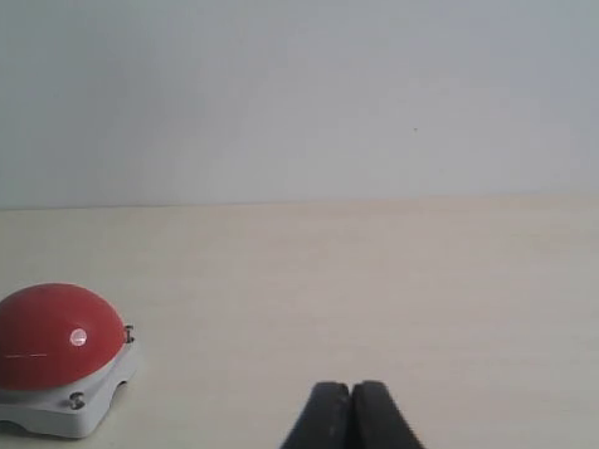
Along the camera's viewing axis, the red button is 0.381m out.
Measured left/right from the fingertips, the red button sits 0.181m to the left.
